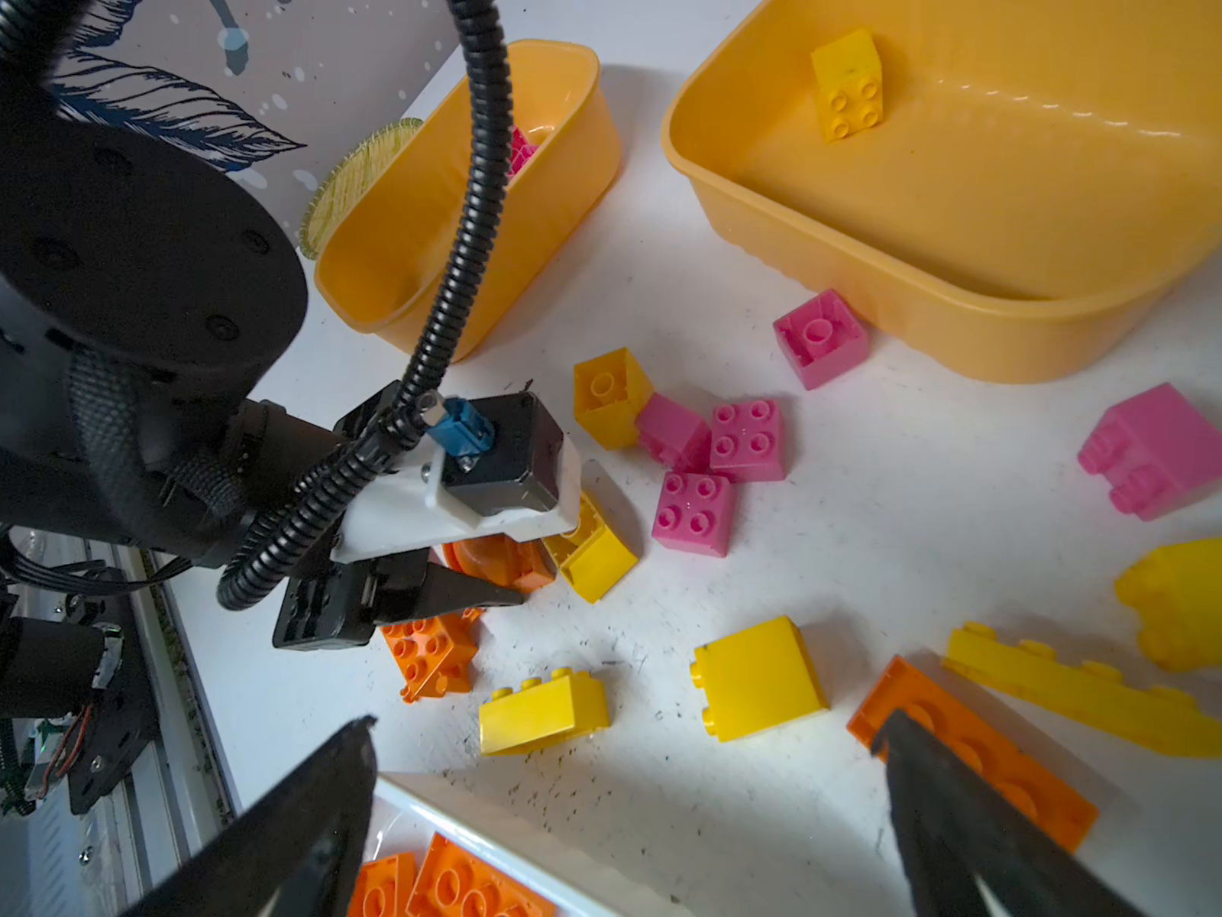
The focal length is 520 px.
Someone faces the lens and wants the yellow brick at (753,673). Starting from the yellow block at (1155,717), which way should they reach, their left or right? right
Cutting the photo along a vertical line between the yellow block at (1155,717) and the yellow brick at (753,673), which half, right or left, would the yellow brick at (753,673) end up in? left
